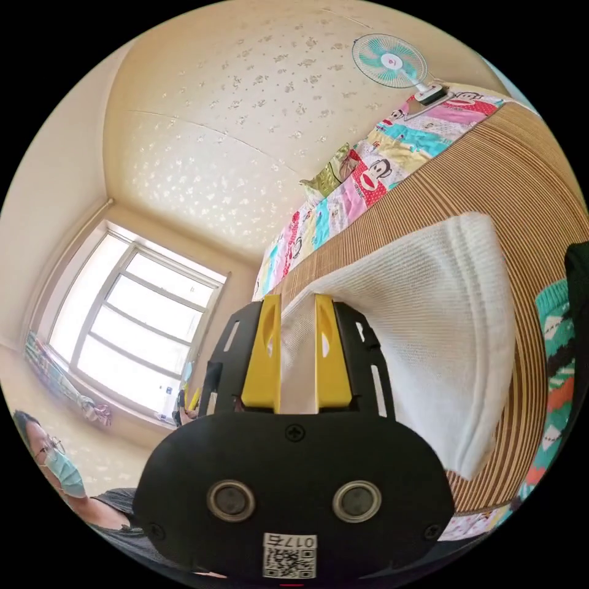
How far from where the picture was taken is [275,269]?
1.478 metres

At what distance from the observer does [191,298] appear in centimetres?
216.2

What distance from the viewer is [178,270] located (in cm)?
215.4

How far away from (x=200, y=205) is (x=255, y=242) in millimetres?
835

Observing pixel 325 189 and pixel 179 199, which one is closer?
pixel 325 189

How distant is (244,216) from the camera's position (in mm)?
1788

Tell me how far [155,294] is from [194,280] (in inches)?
23.95

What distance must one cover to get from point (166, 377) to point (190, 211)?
2.044 metres

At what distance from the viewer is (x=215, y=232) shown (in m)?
2.031

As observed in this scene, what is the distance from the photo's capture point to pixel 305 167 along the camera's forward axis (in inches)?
47.52

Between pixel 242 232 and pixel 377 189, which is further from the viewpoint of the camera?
pixel 242 232

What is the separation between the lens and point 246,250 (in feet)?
7.479

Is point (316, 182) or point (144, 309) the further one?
point (144, 309)

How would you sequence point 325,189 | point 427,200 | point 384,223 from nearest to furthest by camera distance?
point 427,200 < point 384,223 < point 325,189

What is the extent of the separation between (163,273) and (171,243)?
0.437 meters

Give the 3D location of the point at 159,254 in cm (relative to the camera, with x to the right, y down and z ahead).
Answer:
(-197.6, -67.7, 201.0)

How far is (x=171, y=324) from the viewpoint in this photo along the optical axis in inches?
74.32

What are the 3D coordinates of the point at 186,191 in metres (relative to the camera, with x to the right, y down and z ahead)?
(-1.237, -1.251, 1.505)

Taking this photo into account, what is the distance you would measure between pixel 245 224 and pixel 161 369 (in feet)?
6.662

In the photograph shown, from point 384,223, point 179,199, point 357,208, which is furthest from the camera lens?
point 179,199

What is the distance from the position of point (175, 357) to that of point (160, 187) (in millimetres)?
2099

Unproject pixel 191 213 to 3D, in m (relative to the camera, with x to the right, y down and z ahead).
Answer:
(-1.297, -1.104, 1.772)

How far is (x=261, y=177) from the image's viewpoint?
134.4cm
